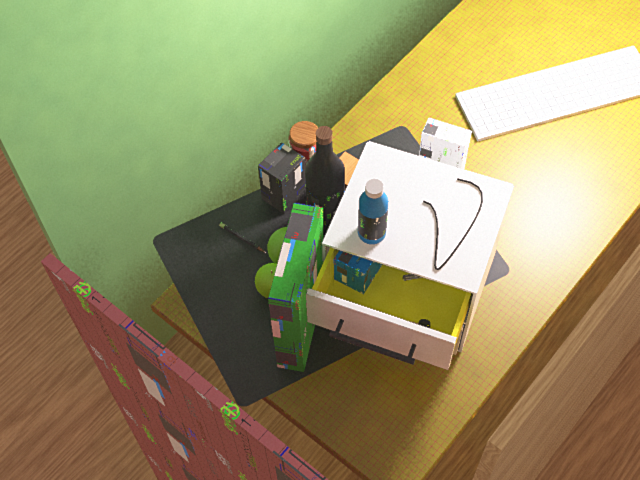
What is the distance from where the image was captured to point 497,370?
1.828 metres

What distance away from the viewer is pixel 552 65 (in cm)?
220.4

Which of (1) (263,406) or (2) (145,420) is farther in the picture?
(1) (263,406)

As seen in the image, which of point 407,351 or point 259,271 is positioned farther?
point 259,271

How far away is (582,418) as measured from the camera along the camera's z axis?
8.788 ft

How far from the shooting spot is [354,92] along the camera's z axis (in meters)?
2.876

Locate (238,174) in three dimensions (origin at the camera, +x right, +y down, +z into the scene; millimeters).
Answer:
(-215, -173, 2578)

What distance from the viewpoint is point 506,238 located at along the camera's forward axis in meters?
1.974

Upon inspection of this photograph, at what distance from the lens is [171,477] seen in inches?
91.20

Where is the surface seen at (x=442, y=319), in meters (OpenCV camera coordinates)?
(0.219, 0.142, 1.744)

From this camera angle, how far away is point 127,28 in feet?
6.109

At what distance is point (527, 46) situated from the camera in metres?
2.234

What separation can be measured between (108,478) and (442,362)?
1292 millimetres

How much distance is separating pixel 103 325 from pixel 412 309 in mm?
548

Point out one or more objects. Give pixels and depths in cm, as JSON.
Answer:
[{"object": "bottle", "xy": [373, 213], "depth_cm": 160.5}]

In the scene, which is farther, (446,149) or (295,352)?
(446,149)

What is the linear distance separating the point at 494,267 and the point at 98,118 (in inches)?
33.24

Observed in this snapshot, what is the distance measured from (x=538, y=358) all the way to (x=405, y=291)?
3.700 feet
